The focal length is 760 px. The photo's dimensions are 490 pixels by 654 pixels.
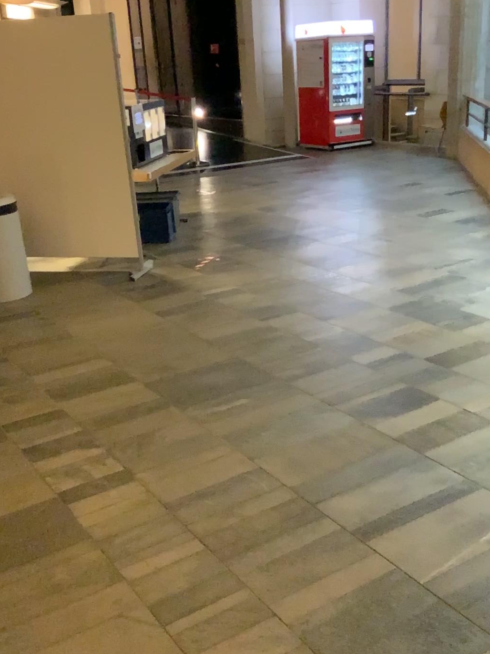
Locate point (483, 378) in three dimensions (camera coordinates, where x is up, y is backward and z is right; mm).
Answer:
(-265, -3841, 1220)

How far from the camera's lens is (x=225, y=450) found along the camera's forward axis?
3314mm

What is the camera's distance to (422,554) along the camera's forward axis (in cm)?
253

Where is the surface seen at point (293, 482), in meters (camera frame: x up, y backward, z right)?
(-0.63, -3.02, 0.20)

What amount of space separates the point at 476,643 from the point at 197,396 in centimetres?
206

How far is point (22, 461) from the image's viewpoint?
3.34 metres

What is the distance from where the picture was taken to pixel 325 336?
15.1ft

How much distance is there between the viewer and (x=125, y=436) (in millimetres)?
3504

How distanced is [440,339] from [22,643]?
9.70 feet

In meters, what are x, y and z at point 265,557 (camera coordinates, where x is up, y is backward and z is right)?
(-0.79, -2.58, 0.07)

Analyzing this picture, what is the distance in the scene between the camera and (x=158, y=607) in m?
2.37

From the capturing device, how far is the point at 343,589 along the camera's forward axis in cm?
238

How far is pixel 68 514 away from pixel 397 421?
59.5 inches

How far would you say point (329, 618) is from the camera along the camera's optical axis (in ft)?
7.40

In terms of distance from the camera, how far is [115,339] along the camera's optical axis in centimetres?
479

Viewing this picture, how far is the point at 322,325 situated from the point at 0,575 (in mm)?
2728
